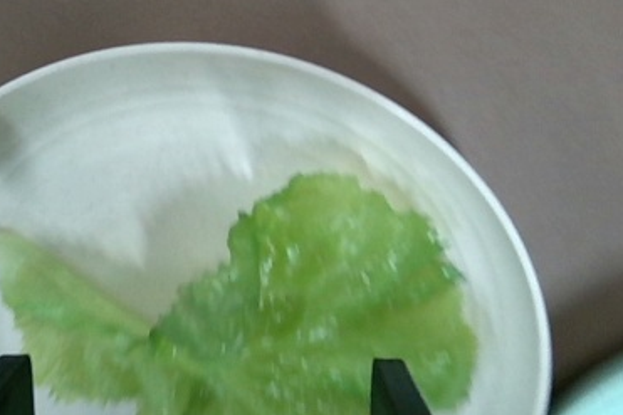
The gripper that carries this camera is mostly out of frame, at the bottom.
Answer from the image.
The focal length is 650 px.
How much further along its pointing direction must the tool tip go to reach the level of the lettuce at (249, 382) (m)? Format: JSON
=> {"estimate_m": 0.057}
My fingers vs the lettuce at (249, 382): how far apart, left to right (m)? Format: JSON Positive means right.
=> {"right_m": 0.013}
